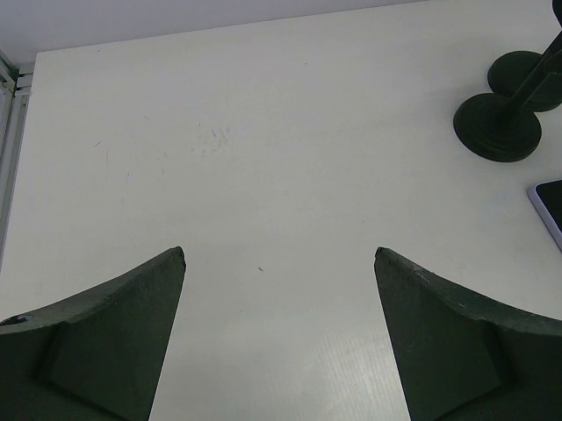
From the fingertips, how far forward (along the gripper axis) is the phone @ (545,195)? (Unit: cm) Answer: ~20.1 centimetres
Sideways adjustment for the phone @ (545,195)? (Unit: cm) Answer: Right by 32.0 centimetres
